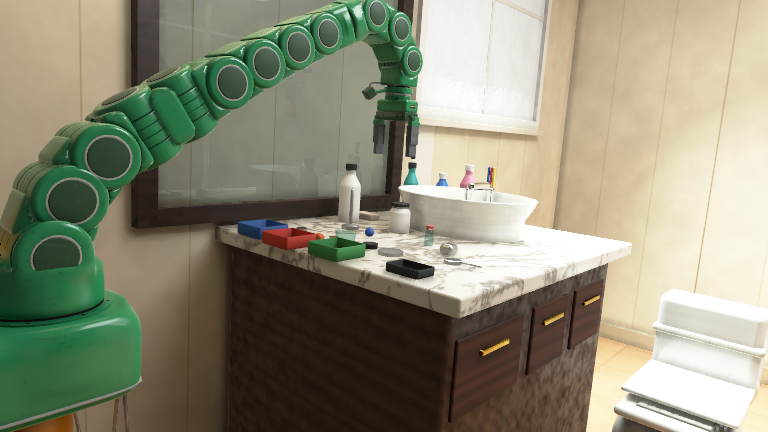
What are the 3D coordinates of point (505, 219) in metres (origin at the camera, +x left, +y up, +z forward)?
(-0.386, -0.011, 1.723)

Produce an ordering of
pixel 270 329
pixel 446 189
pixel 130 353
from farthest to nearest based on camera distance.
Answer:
1. pixel 446 189
2. pixel 270 329
3. pixel 130 353

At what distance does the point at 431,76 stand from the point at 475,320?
1.42 m

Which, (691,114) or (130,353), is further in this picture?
(691,114)

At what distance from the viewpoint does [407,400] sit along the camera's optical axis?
128.5 cm

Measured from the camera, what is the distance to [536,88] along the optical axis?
3149 millimetres

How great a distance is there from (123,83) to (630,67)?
2.86 metres

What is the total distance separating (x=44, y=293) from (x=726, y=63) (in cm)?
329.5

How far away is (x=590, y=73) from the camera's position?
11.127ft

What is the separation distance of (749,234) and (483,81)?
5.430ft

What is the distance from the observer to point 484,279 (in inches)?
50.15

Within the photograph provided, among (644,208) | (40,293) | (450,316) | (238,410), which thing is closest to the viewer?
(40,293)

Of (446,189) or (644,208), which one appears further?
(644,208)

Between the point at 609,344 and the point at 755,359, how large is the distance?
1.47 metres

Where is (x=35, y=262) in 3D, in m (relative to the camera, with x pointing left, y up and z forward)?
(0.482, -0.064, 0.749)

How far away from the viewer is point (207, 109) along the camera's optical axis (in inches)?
36.82

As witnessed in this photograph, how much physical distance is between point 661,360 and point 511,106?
151.2 cm

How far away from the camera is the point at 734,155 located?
9.566 feet

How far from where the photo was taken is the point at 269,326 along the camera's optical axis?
1630mm

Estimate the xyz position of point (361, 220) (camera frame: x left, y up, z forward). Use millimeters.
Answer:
(84, -17, 2015)

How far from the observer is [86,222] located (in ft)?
2.64

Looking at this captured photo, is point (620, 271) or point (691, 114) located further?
point (620, 271)

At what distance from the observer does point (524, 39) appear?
2967 millimetres
